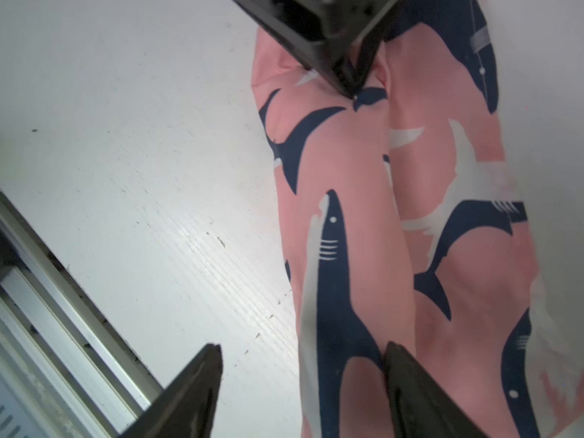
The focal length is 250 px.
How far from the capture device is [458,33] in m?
0.17

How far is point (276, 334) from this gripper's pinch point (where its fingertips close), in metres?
0.11

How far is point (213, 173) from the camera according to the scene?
20.5 cm

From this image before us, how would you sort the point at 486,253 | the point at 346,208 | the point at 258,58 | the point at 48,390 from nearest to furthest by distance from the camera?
the point at 346,208, the point at 486,253, the point at 258,58, the point at 48,390

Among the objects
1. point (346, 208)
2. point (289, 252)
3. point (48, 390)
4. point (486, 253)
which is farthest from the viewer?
point (48, 390)

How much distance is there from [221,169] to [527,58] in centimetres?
24.9

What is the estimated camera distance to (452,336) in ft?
0.55

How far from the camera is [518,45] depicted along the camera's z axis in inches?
7.19

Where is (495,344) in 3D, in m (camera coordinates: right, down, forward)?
(0.136, 0.078, 0.162)

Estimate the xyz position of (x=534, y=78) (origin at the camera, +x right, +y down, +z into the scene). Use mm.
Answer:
(183, -99, 182)

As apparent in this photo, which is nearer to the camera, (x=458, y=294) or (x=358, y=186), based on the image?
(x=358, y=186)

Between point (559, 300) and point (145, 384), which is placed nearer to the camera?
point (559, 300)

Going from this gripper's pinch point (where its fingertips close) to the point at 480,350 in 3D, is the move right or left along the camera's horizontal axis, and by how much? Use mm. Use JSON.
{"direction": "right", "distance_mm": 124}

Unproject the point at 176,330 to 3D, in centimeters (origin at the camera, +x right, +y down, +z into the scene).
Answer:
(-9.8, 8.8, 20.9)

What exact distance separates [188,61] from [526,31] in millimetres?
265

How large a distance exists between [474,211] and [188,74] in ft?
0.80

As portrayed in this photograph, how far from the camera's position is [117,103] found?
0.695 feet

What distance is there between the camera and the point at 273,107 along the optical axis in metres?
0.16

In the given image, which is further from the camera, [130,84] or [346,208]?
[130,84]

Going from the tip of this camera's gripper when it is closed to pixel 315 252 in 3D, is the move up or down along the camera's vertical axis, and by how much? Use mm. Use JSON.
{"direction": "up", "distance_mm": 35}

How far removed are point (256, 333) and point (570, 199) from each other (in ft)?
0.85

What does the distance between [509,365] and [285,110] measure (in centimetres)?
21.3

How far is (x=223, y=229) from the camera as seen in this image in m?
0.20

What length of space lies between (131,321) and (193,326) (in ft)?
0.18

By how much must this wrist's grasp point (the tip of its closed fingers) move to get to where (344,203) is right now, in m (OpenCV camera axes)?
(0.025, -0.058, 0.030)

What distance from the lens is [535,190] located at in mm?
183

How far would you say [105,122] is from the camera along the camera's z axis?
21.3cm
